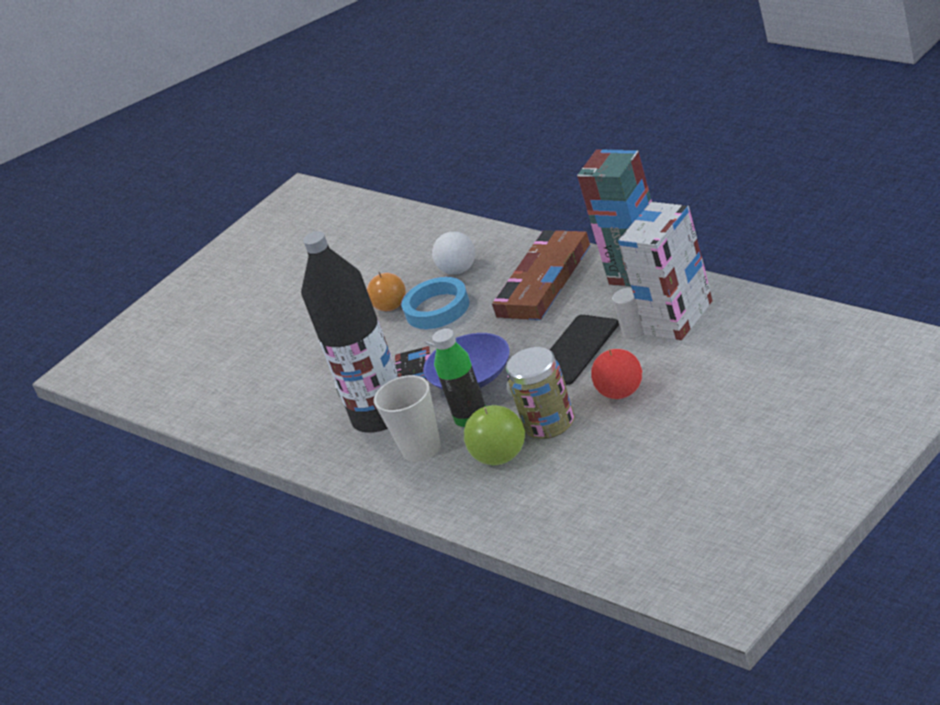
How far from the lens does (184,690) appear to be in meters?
3.75

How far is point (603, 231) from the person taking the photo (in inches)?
124.83

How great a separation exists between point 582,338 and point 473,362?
0.17 meters

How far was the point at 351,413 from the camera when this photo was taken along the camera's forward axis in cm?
309.4

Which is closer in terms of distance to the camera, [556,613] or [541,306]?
[541,306]

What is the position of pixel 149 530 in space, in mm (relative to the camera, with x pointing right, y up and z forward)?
(-614, -340, 4155)

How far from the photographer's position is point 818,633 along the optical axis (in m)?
3.44

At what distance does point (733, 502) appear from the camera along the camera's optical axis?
108.74 inches

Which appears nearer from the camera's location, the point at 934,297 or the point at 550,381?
the point at 550,381

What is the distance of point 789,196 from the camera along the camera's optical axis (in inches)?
176.20

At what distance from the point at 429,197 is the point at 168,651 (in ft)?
4.66

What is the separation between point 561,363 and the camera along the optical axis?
10.146 ft

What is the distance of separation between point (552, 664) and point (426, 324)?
654mm

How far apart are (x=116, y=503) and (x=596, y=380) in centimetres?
156.5

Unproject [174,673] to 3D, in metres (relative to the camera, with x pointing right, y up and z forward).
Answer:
(-0.516, -0.561, 3.795)

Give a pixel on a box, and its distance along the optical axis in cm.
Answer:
(541, 274), 325.6 cm

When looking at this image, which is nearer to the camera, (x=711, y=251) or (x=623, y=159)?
(x=623, y=159)

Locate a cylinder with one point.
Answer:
(627, 313)

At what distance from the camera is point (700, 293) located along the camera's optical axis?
3.10 metres
